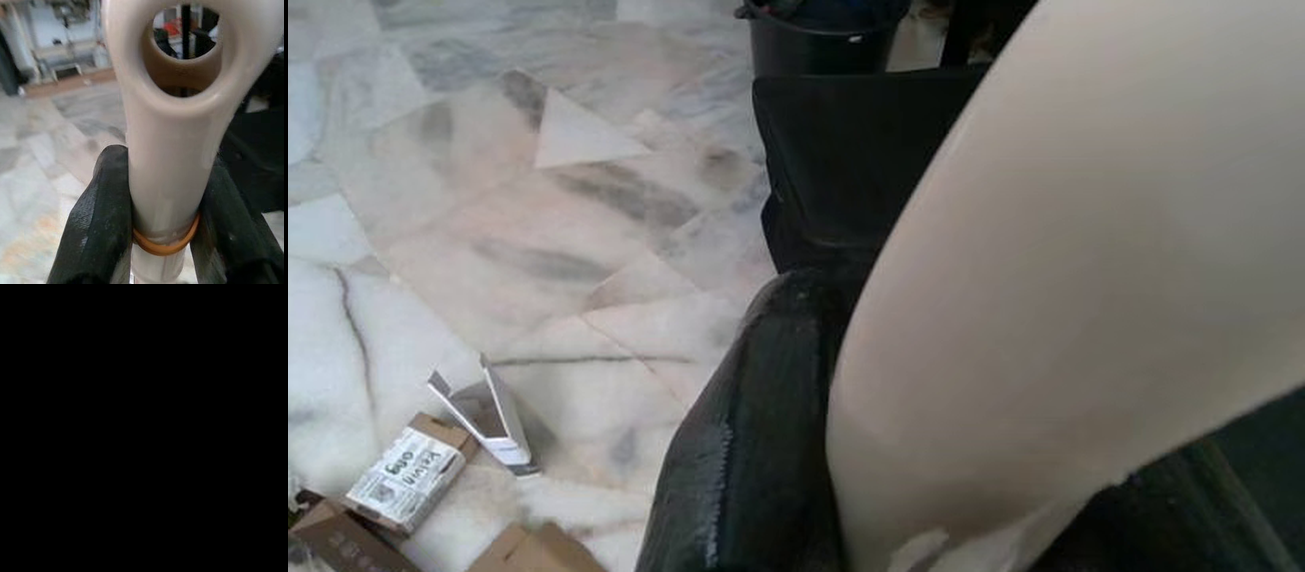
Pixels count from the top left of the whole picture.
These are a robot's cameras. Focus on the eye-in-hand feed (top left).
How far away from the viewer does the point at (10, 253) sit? ~885 mm
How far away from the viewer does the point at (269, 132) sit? ~925 mm
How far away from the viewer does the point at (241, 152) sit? ~882 mm
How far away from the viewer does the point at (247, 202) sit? ~68 mm
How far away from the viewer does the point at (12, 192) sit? ~1113 mm
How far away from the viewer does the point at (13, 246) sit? ~906 mm
